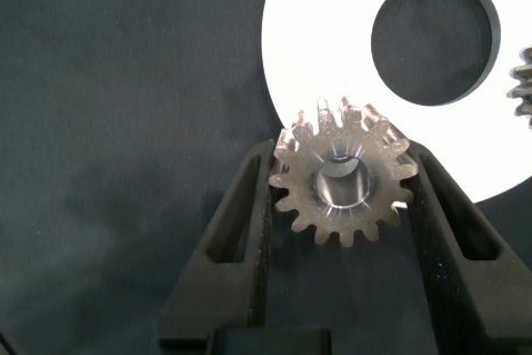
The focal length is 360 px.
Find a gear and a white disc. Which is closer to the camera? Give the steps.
Gear: at (340, 168), depth ~ 10.7 cm
White disc: at (323, 0), depth ~ 13.9 cm
Depths: 10.7 < 13.9
Closer to the camera: gear
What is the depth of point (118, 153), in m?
0.161
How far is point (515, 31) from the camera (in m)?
0.137
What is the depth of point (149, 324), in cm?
17.7
